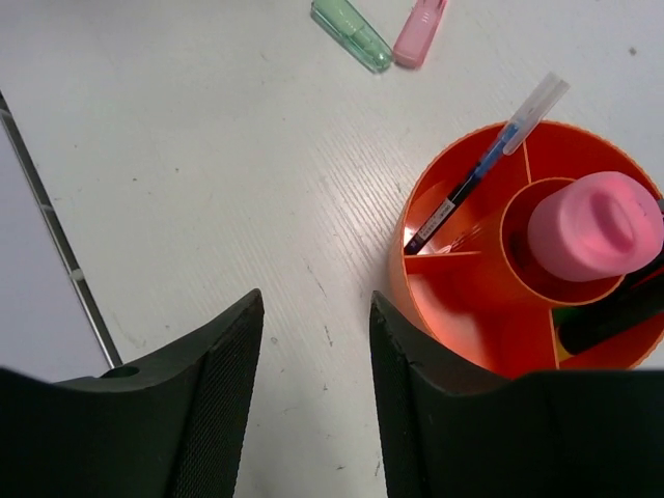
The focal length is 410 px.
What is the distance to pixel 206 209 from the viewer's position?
0.320 metres

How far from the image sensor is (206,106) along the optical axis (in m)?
0.336

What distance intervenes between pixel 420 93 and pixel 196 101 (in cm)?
18.6

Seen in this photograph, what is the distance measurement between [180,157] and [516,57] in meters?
0.291

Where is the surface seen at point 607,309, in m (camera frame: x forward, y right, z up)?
(0.215, 0.147, -0.029)

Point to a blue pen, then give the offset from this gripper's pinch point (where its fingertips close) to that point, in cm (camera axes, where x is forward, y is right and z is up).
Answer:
(473, 178), offset (8.6, 8.8, 6.1)

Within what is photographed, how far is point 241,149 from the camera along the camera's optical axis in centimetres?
32.8

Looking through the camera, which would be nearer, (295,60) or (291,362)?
(291,362)

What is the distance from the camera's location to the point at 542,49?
33.9cm

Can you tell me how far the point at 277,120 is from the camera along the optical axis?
33.2 centimetres

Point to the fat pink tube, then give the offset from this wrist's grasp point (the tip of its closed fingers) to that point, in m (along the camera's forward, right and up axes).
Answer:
(595, 225), offset (0.006, 0.108, 0.028)

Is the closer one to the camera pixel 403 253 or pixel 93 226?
pixel 403 253

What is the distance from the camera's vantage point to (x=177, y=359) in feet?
0.281

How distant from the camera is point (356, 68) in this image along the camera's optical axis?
1.112 feet

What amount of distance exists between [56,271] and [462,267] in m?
0.300

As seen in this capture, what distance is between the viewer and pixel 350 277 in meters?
0.308

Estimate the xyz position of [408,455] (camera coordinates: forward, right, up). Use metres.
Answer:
(0.077, 0.014, -0.038)

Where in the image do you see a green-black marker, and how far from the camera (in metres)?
(612, 321), 0.212 metres

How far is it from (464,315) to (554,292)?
0.088 meters

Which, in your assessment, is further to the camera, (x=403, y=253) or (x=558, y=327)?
(x=558, y=327)
